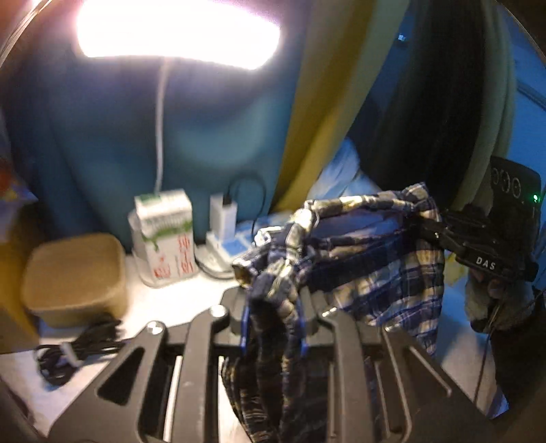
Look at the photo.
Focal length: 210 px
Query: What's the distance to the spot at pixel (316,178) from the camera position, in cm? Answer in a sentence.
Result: In camera coordinates, the spot at pixel (316,178) has a depth of 36.9 cm.
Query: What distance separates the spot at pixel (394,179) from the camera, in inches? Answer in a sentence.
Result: Seen from the camera, the spot at pixel (394,179) lies at a depth of 36.5 in.
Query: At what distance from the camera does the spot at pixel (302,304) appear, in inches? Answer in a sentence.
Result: In this image, the depth of the spot at pixel (302,304) is roughly 3.4 in.
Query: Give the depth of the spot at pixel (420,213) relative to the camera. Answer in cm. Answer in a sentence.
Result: The distance between the lens and the spot at pixel (420,213) is 17.7 cm.
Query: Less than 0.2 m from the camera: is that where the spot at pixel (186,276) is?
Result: No.
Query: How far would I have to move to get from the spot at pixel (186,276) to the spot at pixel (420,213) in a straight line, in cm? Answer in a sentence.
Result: Measured in 3D, the distance from the spot at pixel (186,276) to the spot at pixel (420,213) is 30.0 cm.
